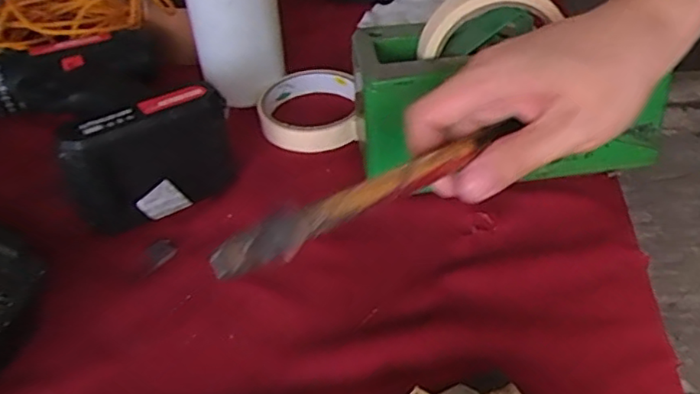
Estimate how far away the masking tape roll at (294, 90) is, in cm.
48.7
